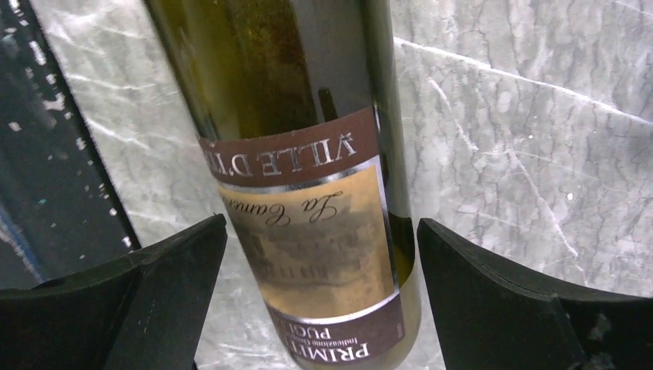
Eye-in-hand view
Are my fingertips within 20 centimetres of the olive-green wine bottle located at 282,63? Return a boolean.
True

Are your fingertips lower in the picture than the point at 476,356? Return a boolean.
False

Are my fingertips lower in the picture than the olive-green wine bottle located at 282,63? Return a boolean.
True

